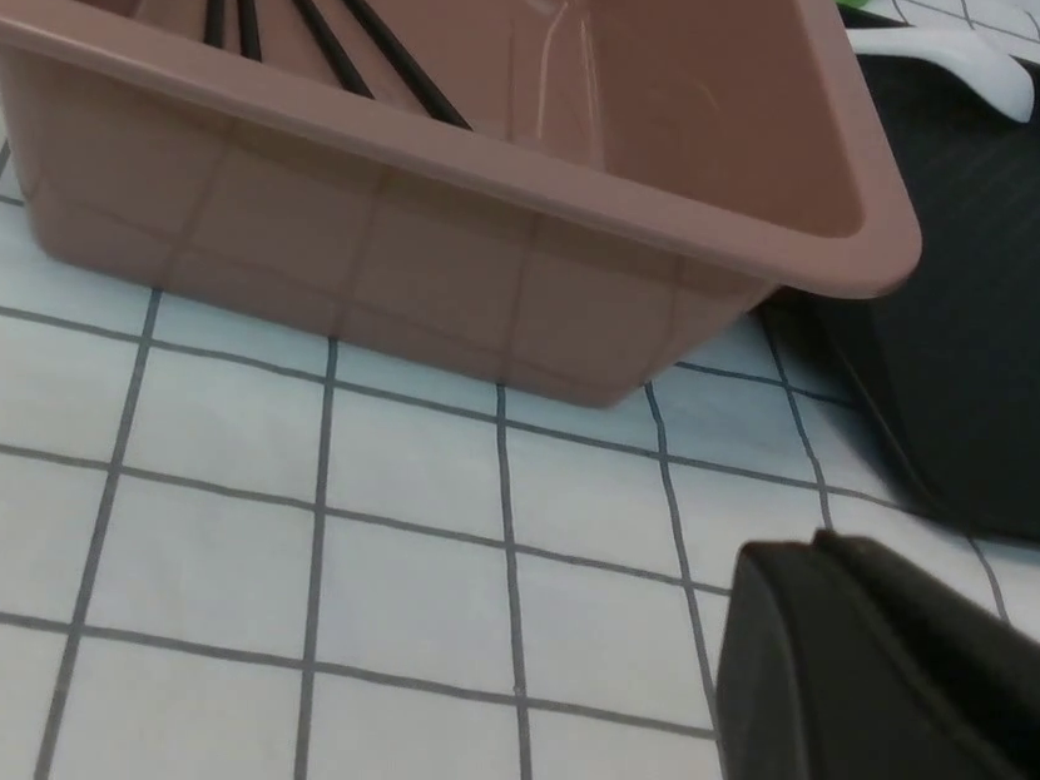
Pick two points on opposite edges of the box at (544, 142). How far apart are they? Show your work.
Physical span ≈ 20.7 cm
Endpoints: (10, 142), (887, 142)
Span in the image = 887 − 10 = 877 px
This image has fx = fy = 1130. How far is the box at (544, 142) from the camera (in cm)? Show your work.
Depth = focal length × physical span ÷ span in the image = 1130 × 20.7 ÷ 877 = 26.7 cm
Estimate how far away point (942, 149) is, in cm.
47.7
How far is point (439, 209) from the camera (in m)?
0.244
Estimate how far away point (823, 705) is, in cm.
8.8
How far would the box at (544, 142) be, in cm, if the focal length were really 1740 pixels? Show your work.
Depth = focal length × physical span ÷ span in the image = 1740 × 20.7 ÷ 877 = 41.1 cm
